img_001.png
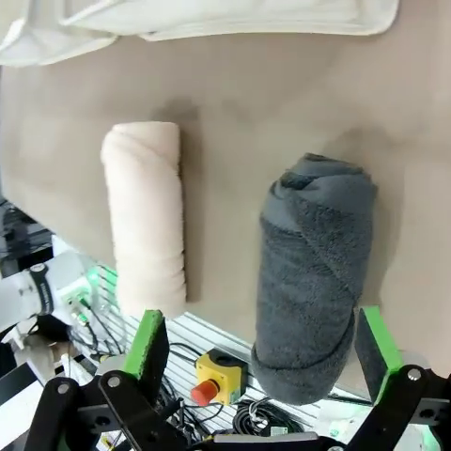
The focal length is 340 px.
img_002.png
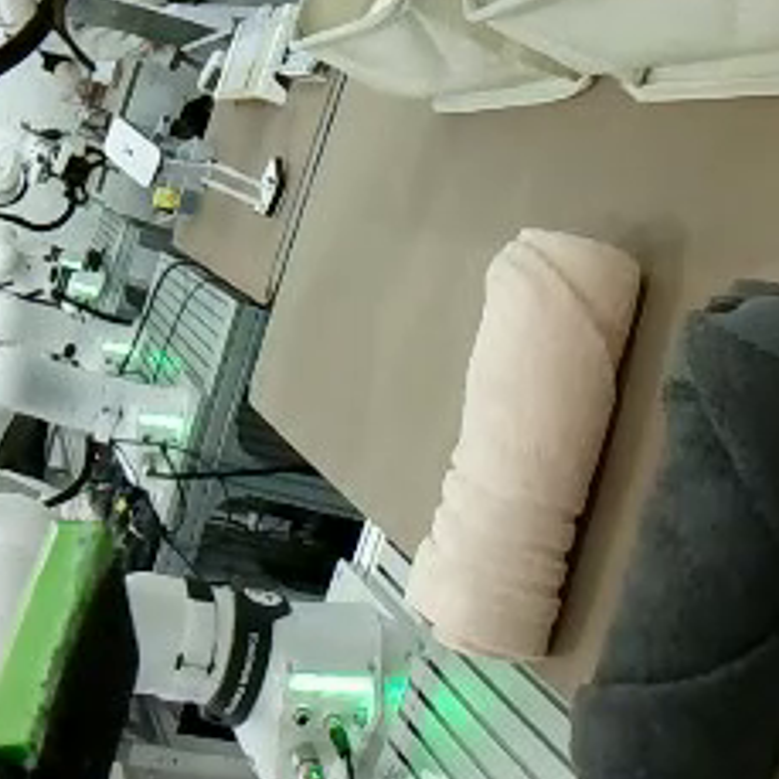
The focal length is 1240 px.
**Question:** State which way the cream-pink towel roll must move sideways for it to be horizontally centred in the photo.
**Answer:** Left.

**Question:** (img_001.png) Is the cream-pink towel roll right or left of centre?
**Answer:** Left.

